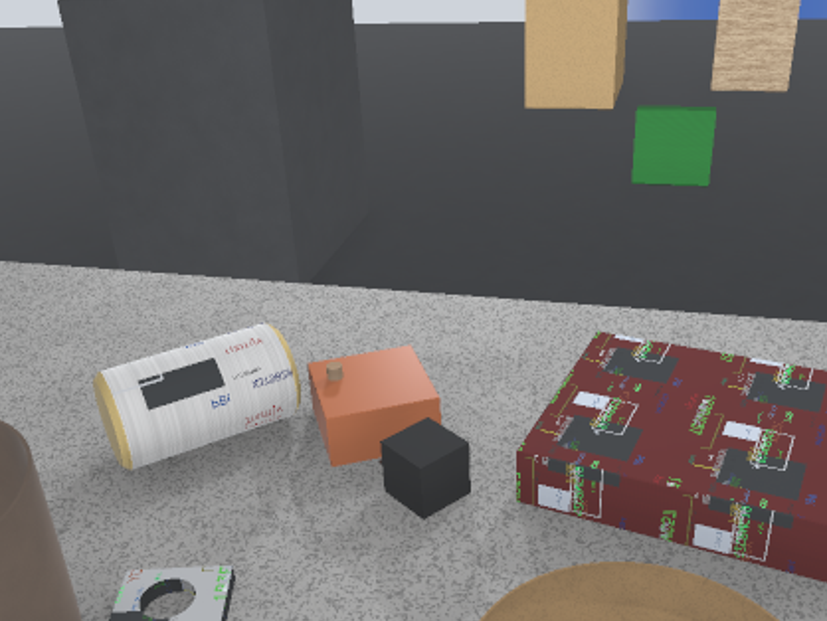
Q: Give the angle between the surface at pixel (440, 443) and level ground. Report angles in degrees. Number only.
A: 1
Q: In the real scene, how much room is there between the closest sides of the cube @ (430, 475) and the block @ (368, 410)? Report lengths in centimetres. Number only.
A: 1.9
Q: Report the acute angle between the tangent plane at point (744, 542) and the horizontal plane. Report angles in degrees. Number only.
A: 90
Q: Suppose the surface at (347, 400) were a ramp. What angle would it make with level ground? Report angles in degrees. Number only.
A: 0
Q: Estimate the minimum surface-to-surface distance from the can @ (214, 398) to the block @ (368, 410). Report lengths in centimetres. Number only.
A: 0.8
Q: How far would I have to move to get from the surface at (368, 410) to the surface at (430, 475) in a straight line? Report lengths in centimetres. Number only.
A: 7.0
